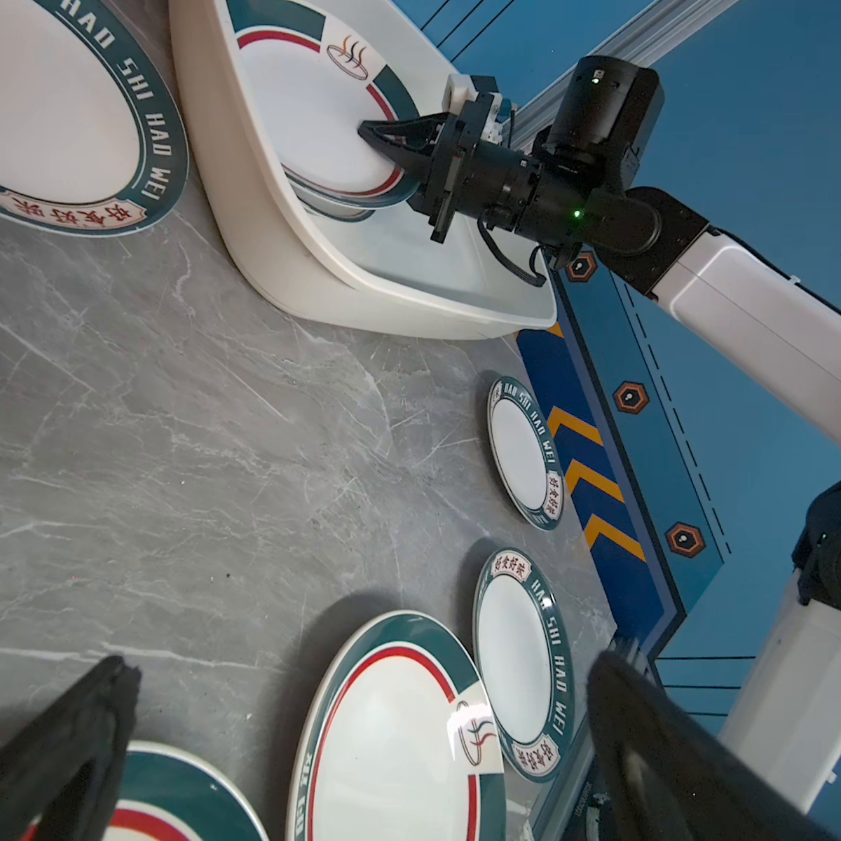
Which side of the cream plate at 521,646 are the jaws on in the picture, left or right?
left
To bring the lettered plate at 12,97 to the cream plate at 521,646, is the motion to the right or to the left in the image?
right
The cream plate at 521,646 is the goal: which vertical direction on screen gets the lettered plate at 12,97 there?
down
